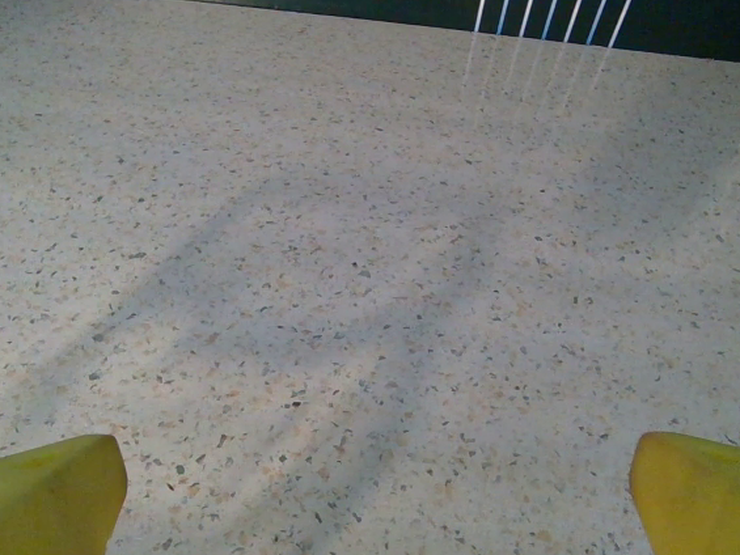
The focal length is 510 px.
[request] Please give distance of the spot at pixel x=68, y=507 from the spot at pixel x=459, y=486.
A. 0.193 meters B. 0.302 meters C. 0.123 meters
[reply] C.
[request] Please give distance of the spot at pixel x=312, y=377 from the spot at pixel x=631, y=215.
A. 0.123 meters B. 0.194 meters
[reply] B.
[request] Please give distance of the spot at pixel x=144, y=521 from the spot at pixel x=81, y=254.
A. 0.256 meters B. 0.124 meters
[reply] B.
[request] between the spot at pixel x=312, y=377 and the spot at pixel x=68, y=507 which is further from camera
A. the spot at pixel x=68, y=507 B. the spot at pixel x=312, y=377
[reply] B.
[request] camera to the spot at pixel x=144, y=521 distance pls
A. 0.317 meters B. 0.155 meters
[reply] B.
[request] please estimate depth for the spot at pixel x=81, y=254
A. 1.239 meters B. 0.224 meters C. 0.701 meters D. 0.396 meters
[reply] B.
